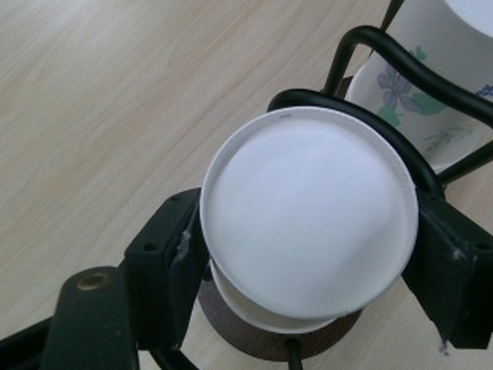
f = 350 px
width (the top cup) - 50 mm
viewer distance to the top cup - 80 mm
